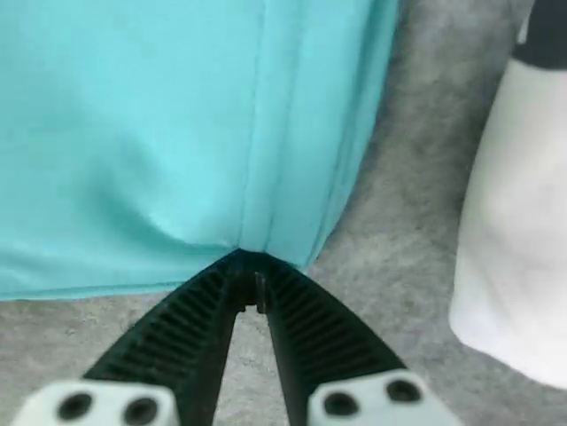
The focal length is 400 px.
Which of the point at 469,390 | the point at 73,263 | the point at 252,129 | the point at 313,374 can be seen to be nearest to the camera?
the point at 313,374

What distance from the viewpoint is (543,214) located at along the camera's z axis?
0.317 ft

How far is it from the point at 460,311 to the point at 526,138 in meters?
0.055

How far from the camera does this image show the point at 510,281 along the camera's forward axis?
10.5cm

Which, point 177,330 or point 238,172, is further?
point 238,172

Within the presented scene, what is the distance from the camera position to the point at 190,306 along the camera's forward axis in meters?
0.103

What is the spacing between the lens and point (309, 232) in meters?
0.121

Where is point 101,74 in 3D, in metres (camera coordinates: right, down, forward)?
(-0.046, -0.034, 0.104)

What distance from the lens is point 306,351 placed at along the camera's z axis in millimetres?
91

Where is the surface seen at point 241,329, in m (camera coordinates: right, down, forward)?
(-0.014, 0.046, 0.154)

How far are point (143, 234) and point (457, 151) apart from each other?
0.319ft

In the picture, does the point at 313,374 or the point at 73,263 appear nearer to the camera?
the point at 313,374

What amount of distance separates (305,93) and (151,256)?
75mm

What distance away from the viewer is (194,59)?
10.0cm

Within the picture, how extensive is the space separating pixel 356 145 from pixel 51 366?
165mm

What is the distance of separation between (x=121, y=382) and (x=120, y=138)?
0.066 metres

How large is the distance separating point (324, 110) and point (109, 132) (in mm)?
61

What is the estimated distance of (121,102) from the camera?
108mm

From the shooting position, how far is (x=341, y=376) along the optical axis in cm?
8.4

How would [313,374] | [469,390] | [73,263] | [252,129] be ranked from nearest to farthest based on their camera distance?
[313,374], [252,129], [73,263], [469,390]

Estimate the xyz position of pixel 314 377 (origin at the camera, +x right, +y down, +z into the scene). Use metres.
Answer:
(0.008, 0.035, 0.084)

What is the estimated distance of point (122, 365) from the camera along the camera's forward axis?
8.5 cm

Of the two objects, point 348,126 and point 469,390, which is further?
point 469,390
